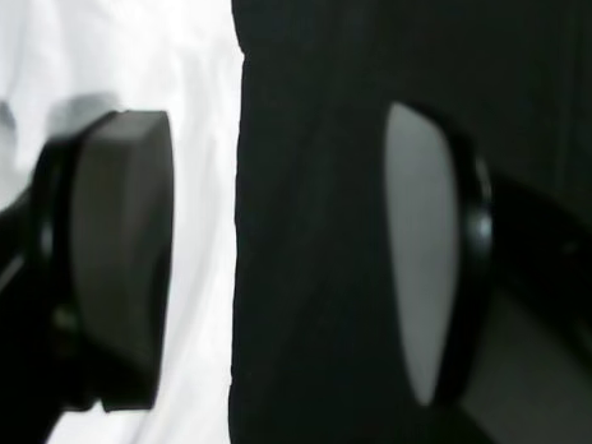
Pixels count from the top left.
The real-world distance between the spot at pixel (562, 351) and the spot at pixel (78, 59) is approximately 20.6 centimetres.
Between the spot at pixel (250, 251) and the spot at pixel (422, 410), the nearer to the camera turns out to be the spot at pixel (250, 251).
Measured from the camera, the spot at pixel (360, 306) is 35.1 centimetres away.
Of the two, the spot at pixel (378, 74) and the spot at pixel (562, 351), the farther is the spot at pixel (378, 74).
